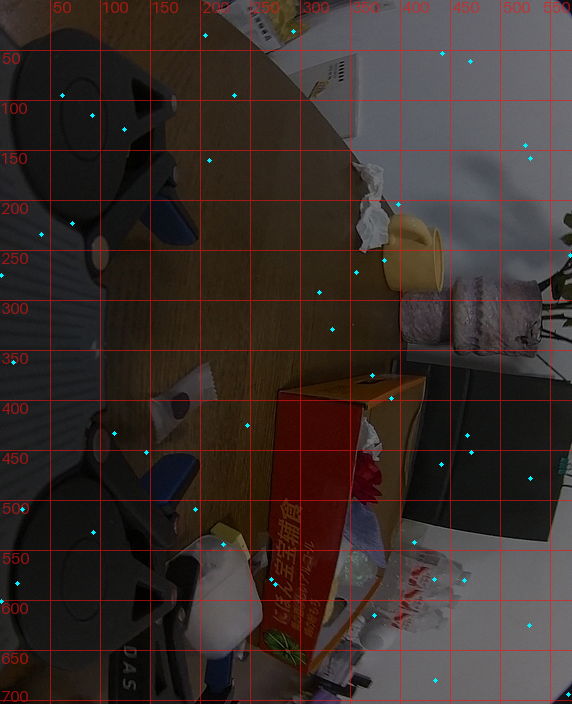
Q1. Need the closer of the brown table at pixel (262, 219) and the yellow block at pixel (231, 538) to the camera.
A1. The yellow block.

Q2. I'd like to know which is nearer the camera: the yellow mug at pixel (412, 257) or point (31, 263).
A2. Point (31, 263).

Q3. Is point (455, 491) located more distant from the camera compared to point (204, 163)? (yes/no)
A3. Yes.

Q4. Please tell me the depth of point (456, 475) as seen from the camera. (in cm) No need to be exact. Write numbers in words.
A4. Forty-two centimetres.

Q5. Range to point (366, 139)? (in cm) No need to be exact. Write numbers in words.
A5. Sixty-nine centimetres.

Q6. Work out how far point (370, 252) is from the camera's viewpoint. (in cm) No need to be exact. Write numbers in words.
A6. Thirty-nine centimetres.

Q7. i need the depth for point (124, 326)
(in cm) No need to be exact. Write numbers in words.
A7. Fifteen centimetres.

